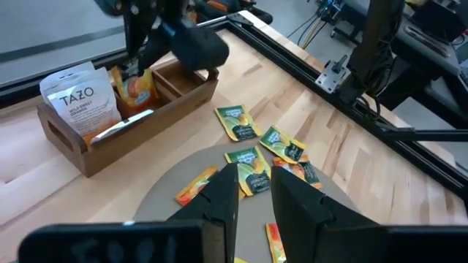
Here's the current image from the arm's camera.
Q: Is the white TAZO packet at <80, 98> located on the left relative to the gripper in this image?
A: yep
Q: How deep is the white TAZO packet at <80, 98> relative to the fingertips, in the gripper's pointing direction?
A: 0.158 m
